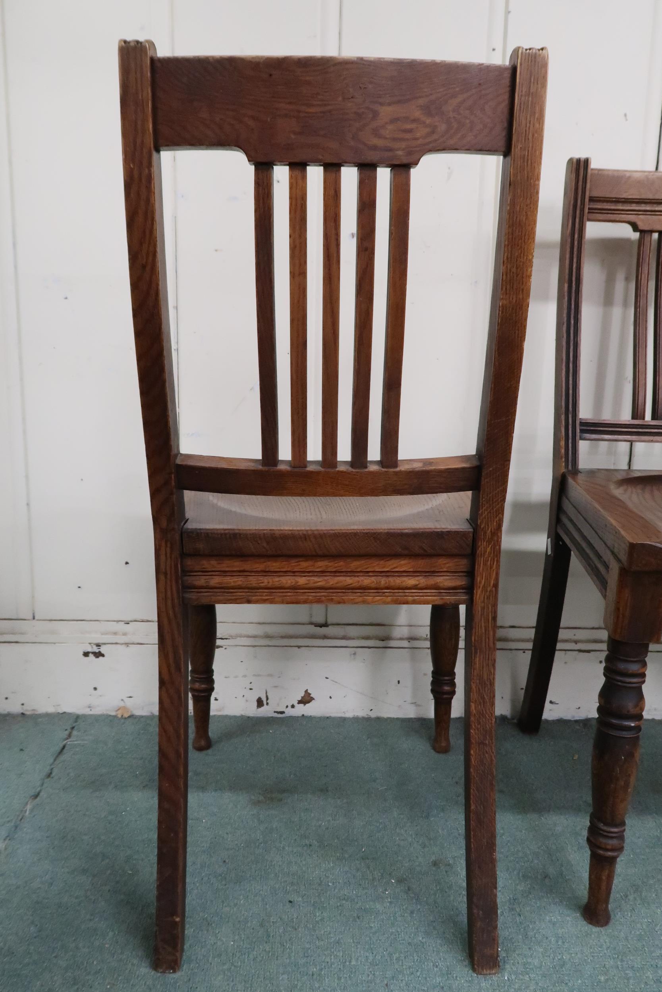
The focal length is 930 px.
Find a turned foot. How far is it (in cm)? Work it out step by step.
Pixel: (613, 769)
Endpoints: (595, 925), (627, 644)
Apparent span = sqrt((627 - 595)^2 + (925 - 644)^2) = 283 px
Actual span ≈ 33.3 cm
Distance = focal length * actual span / apparent span = 930 * 33.3 / 283 = 109.4 cm
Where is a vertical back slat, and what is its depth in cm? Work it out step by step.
Pixel: (363, 314)
Endpoints: (357, 466), (366, 166)
Apparent span = sqrt((366 - 357)^2 + (466 - 166)^2) = 300 px
Actual span ≈ 30.8 cm
Distance = focal length * actual span / apparent span = 930 * 30.8 / 300 = 95.5 cm
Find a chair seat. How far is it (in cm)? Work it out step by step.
Pixel: (328, 524)
Endpoints: (185, 524), (470, 526)
Apparent span = sqrt((470 - 185)^2 + (526 - 524)^2) = 285 px
Actual span ≈ 32.1 cm
Distance = focal length * actual span / apparent span = 930 * 32.1 / 285 = 104.7 cm
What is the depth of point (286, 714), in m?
1.645
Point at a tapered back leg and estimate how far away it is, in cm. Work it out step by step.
Pixel: (545, 635)
Endpoints: (529, 732), (561, 538)
Apparent span = sqrt((561 - 529)^2 + (732 - 538)^2) = 197 px
Actual span ≈ 31.6 cm
Distance = focal length * actual span / apparent span = 930 * 31.6 / 197 = 149.2 cm
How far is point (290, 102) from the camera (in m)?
0.893
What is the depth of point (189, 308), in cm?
151.0
